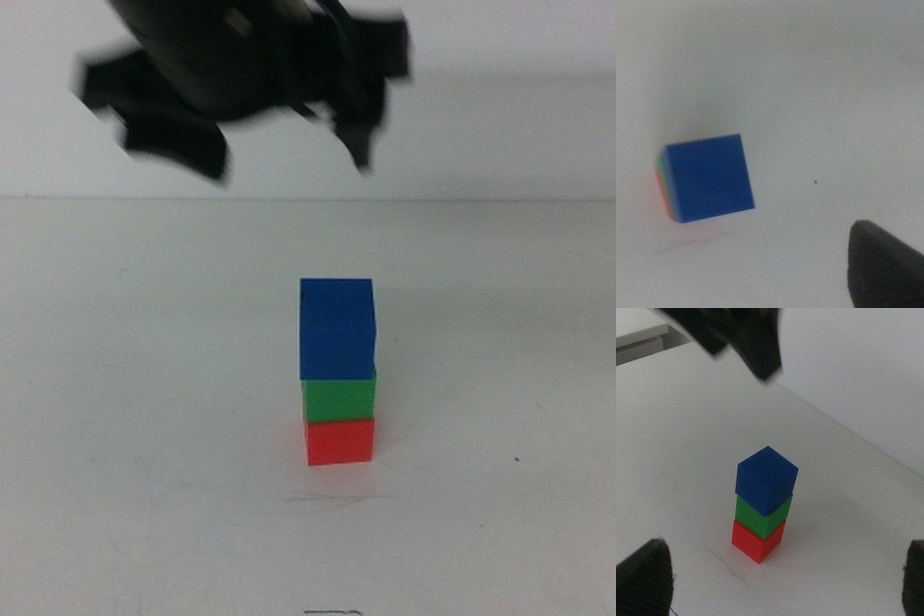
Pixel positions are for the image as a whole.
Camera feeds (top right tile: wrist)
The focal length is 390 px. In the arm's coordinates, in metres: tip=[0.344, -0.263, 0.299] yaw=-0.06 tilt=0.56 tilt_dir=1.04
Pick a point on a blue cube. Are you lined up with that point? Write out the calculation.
Blue cube: pixel (709, 175)
Spot straight below the gripper: (652, 226)
Error right in the image ≈ 0.025 m
Error up in the image ≈ 0.037 m
Image right, in the arm's axes = (cos(yaw), sin(yaw)) = (cos(-0.06), sin(-0.06)) = (0.998, -0.060)
Image up, in the arm's axes = (-sin(yaw), cos(yaw)) = (0.060, 0.998)
Move = error right * image right + error up * image up = 0.025 * (0.998, -0.060) + 0.037 * (0.060, 0.998) = (0.027, 0.035) m
Goal = tip + move = (0.344, -0.263) + (0.027, 0.035) = (0.371, -0.228) m
Length of the move = sqrt(0.027^2 + 0.035^2) = 0.044 m
Lined up (within 0.02 m)? 0.044 >= 0.02, so no
